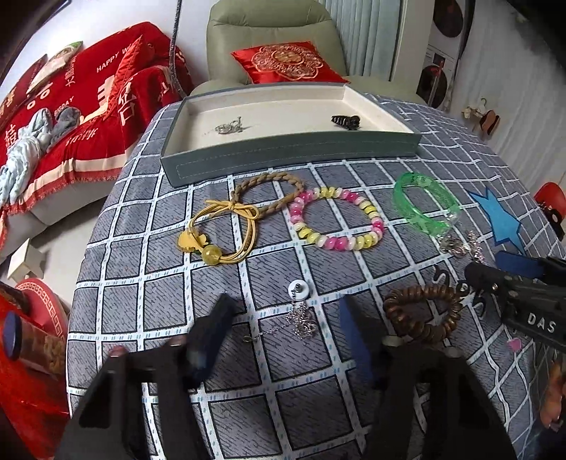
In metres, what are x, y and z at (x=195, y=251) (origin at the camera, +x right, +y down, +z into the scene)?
(-0.064, 0.006, 0.146)

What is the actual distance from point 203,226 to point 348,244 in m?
0.108

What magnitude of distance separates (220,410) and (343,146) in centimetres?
24.0

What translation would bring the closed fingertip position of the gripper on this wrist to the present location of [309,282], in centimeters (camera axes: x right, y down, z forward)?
(1.5, -0.9, 0.5)

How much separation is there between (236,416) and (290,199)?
0.510 ft

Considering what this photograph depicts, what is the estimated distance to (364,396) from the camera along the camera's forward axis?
0.093 m

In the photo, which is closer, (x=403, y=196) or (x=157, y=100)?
(x=403, y=196)

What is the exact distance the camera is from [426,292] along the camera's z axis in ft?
0.385

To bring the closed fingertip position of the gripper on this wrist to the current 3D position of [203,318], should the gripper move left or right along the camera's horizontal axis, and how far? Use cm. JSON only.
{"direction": "left", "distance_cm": 3.7}

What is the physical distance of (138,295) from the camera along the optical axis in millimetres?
126

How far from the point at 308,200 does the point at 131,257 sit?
151mm

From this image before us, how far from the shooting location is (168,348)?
0.225 ft

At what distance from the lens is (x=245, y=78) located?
0.810m

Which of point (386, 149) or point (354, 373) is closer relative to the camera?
point (354, 373)

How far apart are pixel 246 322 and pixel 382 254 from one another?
0.105 metres

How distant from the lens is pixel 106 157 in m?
0.613

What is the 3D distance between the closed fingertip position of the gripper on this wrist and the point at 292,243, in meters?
0.040

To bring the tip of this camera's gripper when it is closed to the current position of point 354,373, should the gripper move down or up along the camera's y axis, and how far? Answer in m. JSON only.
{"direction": "down", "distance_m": 0.038}

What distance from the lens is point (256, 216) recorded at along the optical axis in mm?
153

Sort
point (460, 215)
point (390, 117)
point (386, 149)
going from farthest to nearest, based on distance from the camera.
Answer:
point (390, 117) > point (386, 149) > point (460, 215)

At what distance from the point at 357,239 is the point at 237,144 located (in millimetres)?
126

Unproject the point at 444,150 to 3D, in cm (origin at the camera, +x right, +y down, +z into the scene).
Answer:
(26.1, -15.0, 26.6)

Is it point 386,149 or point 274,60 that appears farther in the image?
point 274,60

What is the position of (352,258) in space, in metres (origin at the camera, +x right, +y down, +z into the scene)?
(0.047, 0.011, 0.146)

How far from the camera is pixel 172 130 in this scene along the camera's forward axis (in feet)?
0.667

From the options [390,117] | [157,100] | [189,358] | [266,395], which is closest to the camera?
[189,358]

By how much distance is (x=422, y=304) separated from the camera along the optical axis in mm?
124
